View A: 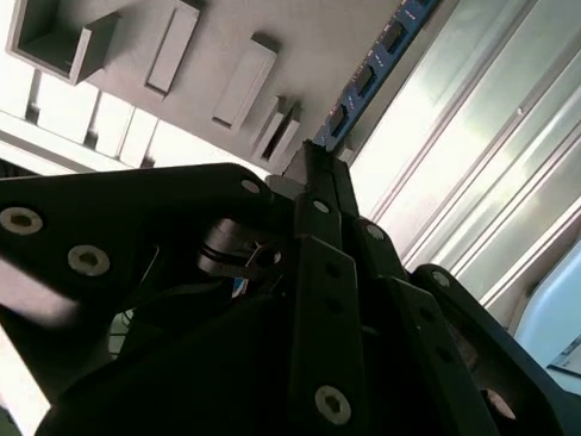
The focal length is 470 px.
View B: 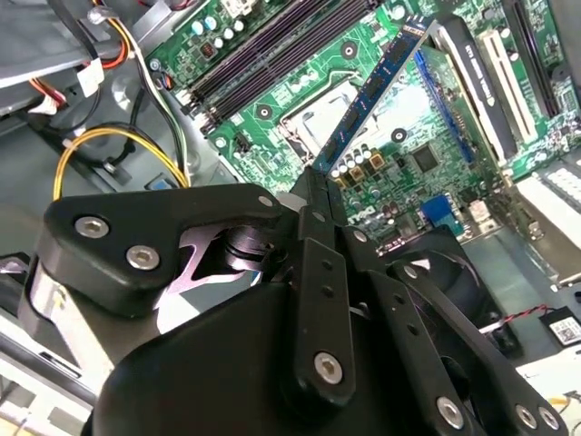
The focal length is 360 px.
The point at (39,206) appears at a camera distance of 25.5 cm.
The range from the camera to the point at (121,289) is 6.8 cm.
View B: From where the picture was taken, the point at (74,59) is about 18.6 cm away.
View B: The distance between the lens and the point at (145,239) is 7.8 cm.
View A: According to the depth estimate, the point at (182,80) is 27.9 cm from the camera.
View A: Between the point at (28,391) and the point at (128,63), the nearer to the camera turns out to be the point at (28,391).
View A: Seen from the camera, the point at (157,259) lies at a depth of 9.7 cm.
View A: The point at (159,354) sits 6.8 cm from the camera.
